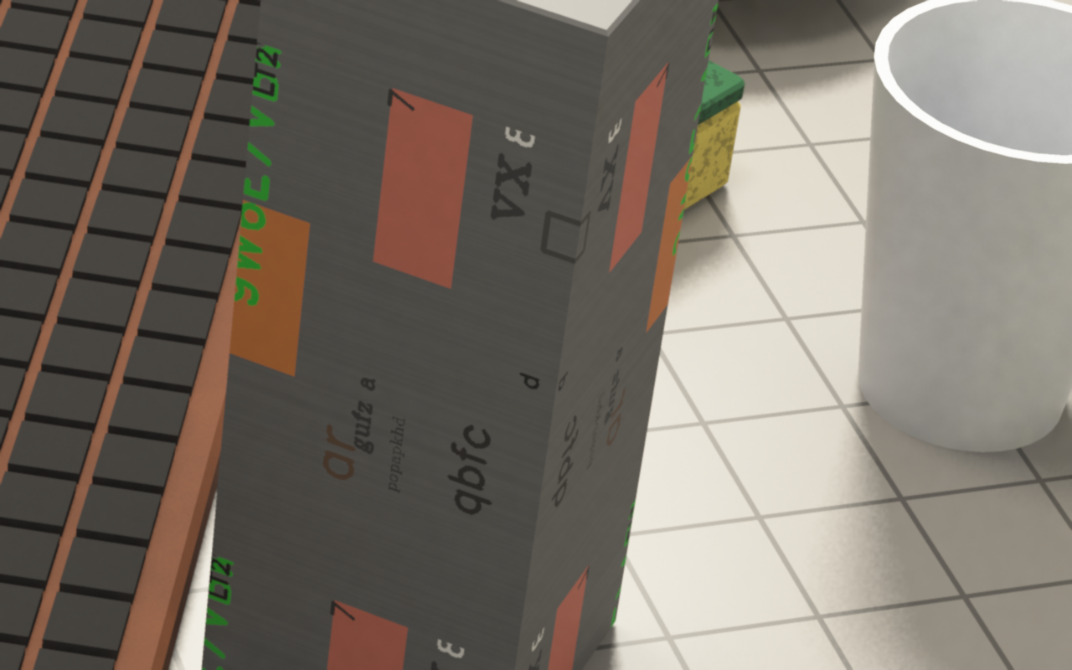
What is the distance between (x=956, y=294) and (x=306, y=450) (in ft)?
0.615

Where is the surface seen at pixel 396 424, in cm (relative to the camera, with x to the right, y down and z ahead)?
(-2.8, 1.8, 82.4)

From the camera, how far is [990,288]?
3.112 feet

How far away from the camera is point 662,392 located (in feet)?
3.243

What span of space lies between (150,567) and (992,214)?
0.208m

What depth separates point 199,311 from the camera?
0.964 m

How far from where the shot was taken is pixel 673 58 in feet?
2.637

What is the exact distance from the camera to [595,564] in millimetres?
880

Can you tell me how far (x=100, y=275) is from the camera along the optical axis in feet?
3.189

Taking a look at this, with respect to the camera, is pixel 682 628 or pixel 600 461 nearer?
pixel 600 461

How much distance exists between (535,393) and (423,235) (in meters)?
0.039

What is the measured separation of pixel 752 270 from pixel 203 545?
7.22 inches

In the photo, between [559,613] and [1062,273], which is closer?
[559,613]

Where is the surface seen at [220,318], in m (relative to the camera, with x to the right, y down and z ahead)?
(-0.074, -0.004, 0.968)

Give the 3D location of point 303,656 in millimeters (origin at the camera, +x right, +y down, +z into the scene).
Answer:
(-49, 68, 868)

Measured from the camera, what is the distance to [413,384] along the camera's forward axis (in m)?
0.817

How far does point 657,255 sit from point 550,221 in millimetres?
64

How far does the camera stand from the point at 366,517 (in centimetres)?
84.0

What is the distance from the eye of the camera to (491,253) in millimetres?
792
